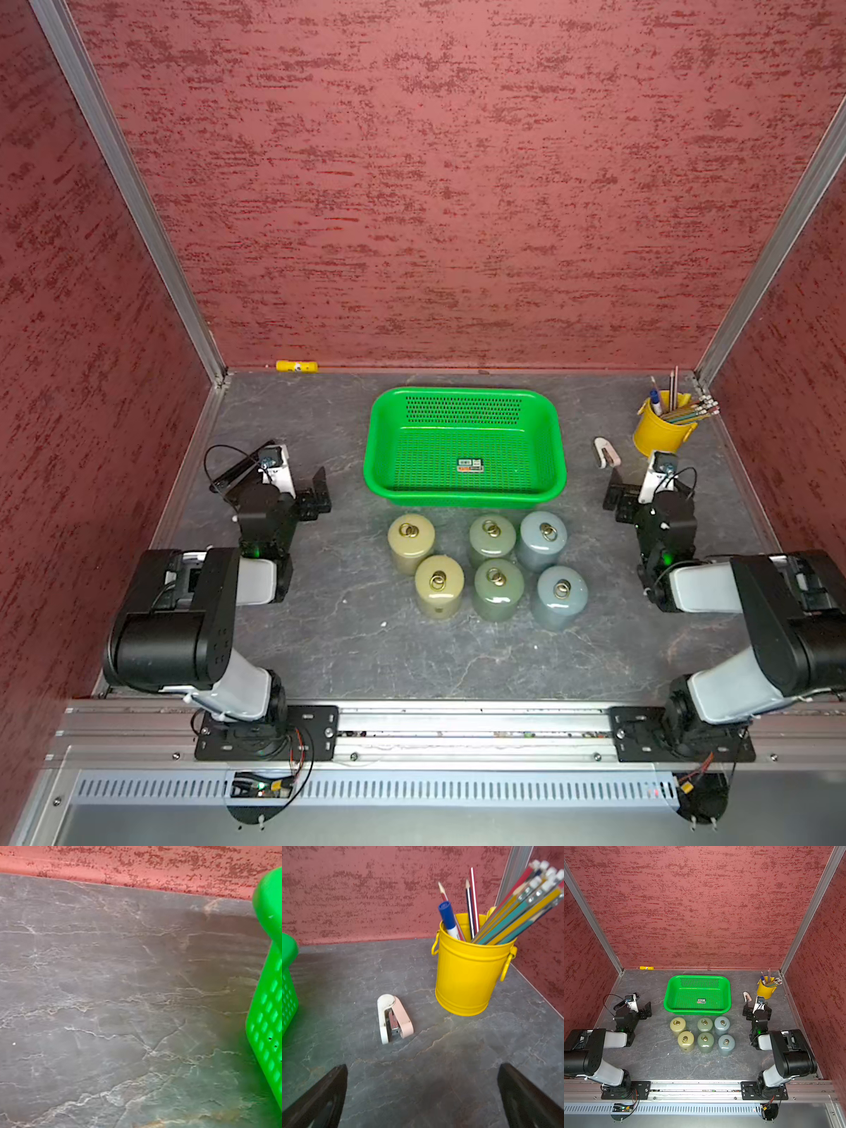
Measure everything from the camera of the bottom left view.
- In this image, which is closer: the spot at (x=155, y=1098) or the spot at (x=116, y=953)?
- the spot at (x=155, y=1098)
- Distance of the spot at (x=85, y=906) from the lens? A rough figure will do.
- ~0.38 meters
- what is distance of the spot at (x=109, y=898) to the camera
A rough figure will do.
- ~0.41 meters
- I'd like to know which is nearer the camera: the spot at (x=53, y=1023) or the spot at (x=186, y=937).
- the spot at (x=53, y=1023)
- How far off is the spot at (x=121, y=949) from whoever took this picture? A rough figure will do.
- ~0.35 meters
- Can you measure the spot at (x=53, y=1023) to the spot at (x=116, y=953)? A rough figure will do.
- ~0.10 meters
